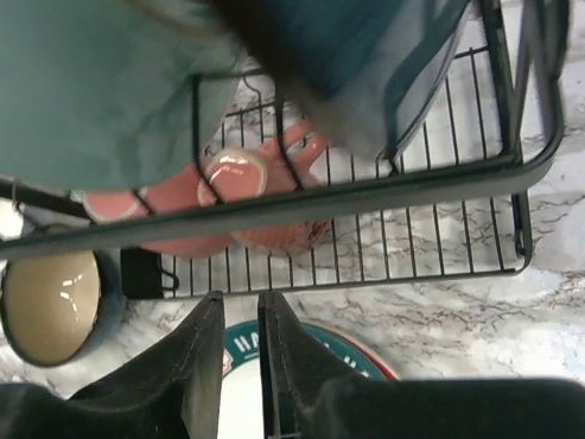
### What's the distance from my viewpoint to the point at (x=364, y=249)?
354 mm

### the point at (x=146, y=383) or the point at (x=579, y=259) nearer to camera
the point at (x=146, y=383)

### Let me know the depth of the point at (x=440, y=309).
327 mm

